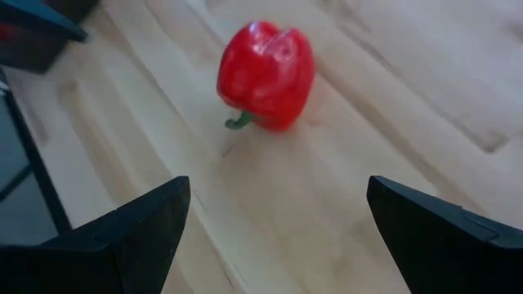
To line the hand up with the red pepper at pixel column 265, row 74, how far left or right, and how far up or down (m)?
0.007 meters left, then 0.037 meters up
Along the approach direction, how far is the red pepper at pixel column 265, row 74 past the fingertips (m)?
0.099 meters
